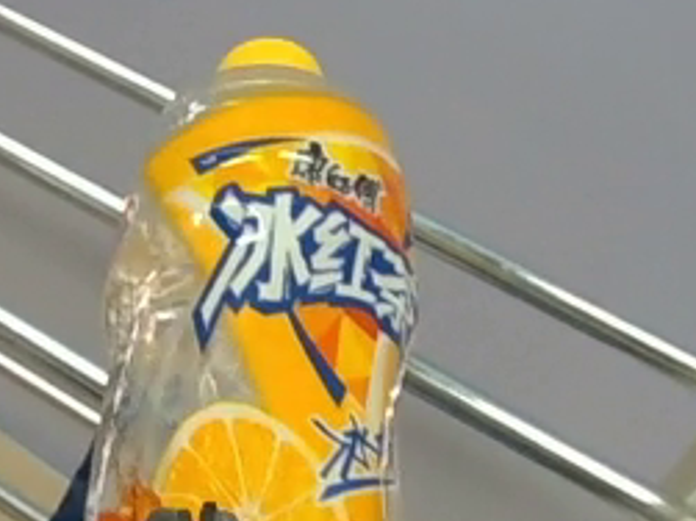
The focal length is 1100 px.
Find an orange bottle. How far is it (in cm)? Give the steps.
Position in the image: (267, 333)
Opposite edges: (111, 389), (397, 375)
Apparent size = sqrt((397 - 111)^2 + (389 - 375)^2) = 286 px
Actual size: about 5.0 cm
Depth = focal length * actual size / apparent size = 1100 * 5.0 / 286 = 19.2 cm
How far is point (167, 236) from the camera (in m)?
0.207
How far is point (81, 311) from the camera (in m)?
0.593
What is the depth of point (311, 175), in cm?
20.8
